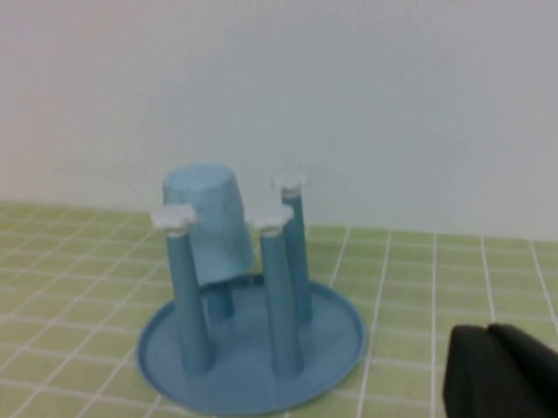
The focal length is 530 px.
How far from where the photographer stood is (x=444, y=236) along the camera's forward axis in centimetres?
61.1

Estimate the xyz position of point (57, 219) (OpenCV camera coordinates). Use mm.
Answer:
(-301, 5, 743)

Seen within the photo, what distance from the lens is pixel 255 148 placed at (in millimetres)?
648

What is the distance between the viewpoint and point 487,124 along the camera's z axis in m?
0.558

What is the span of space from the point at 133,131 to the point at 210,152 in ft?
0.350

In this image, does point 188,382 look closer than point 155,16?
Yes

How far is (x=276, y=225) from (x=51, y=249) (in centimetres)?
41.9

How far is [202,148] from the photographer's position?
669 millimetres

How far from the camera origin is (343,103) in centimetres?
59.0

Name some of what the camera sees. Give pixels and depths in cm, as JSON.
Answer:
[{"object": "cup", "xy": [211, 222], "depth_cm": 42.8}, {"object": "dish", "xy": [254, 370], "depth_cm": 41.7}]

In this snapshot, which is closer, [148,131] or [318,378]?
[318,378]

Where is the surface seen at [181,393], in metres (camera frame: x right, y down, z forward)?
(-0.068, 0.134, 0.400)

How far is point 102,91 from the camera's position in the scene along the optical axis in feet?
2.198

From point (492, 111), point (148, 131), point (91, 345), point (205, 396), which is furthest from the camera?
point (148, 131)

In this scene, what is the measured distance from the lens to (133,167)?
0.713 meters

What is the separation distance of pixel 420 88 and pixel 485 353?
50.3cm

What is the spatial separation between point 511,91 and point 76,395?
490 mm

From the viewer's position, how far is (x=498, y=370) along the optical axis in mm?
92
